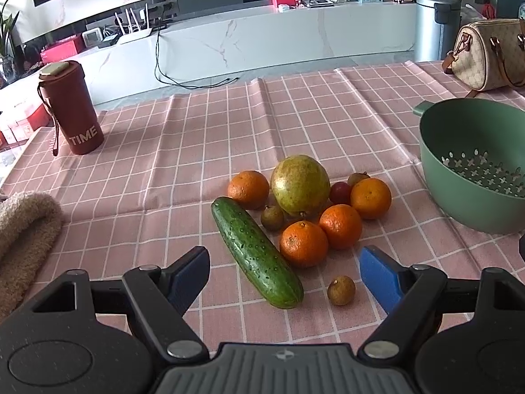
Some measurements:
Turn the image a quarter turn anticlockwise: which of the beige handbag located at column 494, row 54 or the green colander located at column 496, row 171 is then nearer the right-hand edge?
=> The green colander
Scanning the photo from the right edge inward, does the cucumber located at column 254, row 250 show up later than the red plum located at column 340, row 192?
=> Yes
Working leftmost-first in the camera view, which should be grasped before the other, the green colander located at column 496, row 171 or the cucumber located at column 254, row 250?
=> The cucumber
To switch this shot from landscape to portrait, suppose you rotate it a quarter turn to the left, counterclockwise. Would the green colander located at column 496, row 171 then sit below or above the large green-yellow fruit located at column 299, row 183?
=> Above
Seen from behind a backlit sign showing this photo, does the beige handbag located at column 494, row 54 appear to the right or left of the large green-yellow fruit located at column 299, row 183?
=> Left
